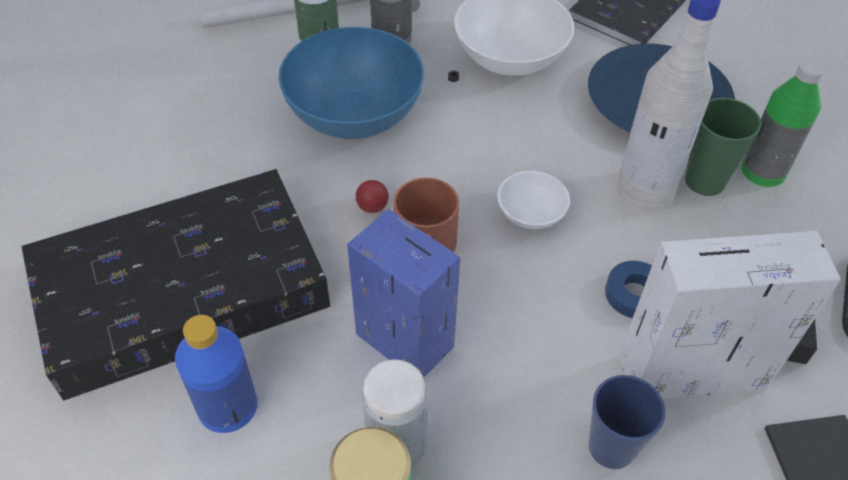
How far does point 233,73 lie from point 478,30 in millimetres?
374

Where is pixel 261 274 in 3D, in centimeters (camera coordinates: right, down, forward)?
(-18.4, 3.9, 96.5)

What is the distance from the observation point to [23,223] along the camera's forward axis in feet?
3.552

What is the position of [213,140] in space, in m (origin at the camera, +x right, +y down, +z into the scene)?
(-0.290, -0.137, 1.177)

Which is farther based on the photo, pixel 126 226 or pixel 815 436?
pixel 126 226

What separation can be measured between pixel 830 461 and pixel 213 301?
26.63 inches

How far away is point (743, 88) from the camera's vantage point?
125.4 cm

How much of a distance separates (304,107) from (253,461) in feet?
1.687

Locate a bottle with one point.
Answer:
[669,115]

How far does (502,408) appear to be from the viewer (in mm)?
929

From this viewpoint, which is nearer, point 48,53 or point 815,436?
point 815,436

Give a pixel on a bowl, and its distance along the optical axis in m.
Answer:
(514, 33), 1.317 m

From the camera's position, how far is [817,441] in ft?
2.953

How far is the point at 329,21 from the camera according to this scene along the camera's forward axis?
3.983 ft

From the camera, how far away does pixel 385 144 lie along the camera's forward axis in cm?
117.6

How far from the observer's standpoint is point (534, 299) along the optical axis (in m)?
1.018

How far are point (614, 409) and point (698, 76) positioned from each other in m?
0.377

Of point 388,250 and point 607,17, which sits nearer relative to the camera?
point 388,250

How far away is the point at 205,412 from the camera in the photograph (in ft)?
2.867
